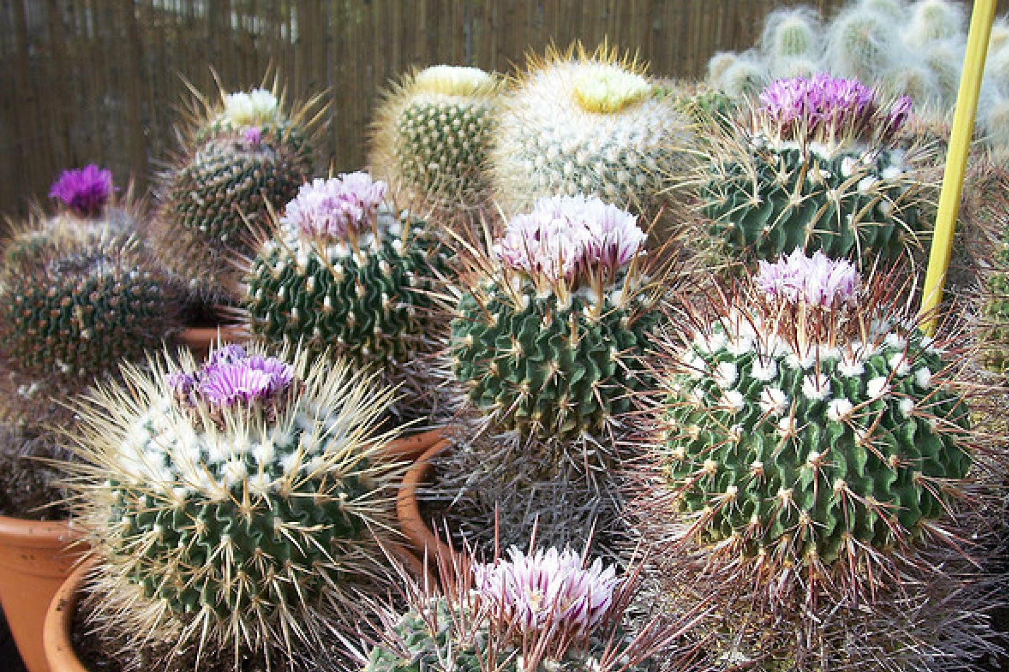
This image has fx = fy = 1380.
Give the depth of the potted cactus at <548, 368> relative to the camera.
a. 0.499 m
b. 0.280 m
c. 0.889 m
a. 0.499 m
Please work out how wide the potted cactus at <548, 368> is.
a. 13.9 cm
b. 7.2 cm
b. 7.2 cm
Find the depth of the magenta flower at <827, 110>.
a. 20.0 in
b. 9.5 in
a. 20.0 in
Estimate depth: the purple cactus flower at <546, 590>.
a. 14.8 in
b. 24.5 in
a. 14.8 in
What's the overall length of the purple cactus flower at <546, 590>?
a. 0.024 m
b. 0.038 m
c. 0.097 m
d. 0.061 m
b. 0.038 m
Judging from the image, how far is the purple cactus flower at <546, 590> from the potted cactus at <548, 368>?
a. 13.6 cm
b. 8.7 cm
a. 13.6 cm
